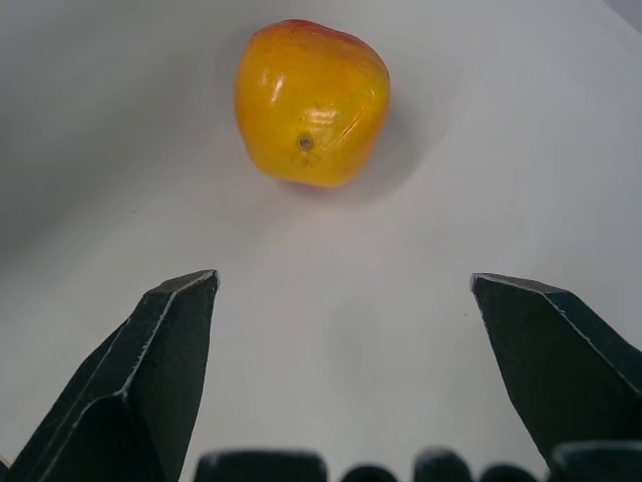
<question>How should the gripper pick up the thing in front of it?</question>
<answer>Gently, from both sides</answer>
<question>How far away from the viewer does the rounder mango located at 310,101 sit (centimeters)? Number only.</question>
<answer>14.9</answer>
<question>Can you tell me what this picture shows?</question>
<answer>A yellow-orange fruit with a reddish top sits on a plain white surface, with two dark gripper fingers reaching in from the bottom corners.</answer>
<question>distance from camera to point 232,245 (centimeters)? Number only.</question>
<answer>19.0</answer>
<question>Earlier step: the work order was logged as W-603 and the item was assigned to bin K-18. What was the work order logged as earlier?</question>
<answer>It was W-603</answer>
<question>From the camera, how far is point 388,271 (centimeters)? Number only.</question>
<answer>20.0</answer>
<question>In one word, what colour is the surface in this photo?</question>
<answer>White</answer>
